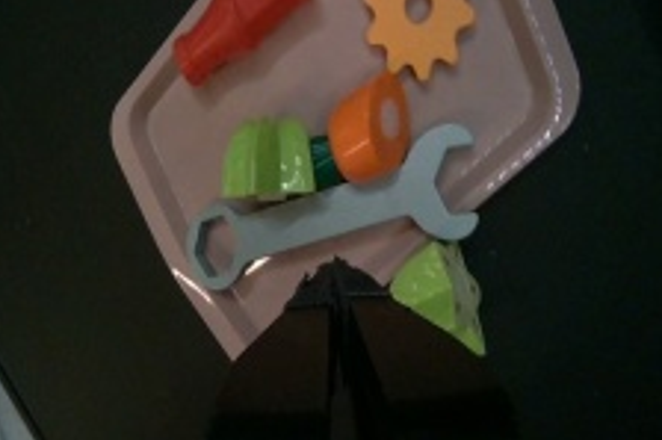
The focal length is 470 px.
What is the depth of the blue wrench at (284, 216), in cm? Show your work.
Physical size ~ 13.7 cm
Edge pixels: (187, 237), (433, 186)
Apparent size = sqrt((433 - 187)**2 + (237 - 186)**2) = 251 px
Distance from the camera = focal length * physical size / apparent size = 470 * 13.7 / 251 = 25.7 cm
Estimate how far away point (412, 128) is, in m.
0.237
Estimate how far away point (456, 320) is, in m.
0.211
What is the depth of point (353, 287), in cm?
12.1
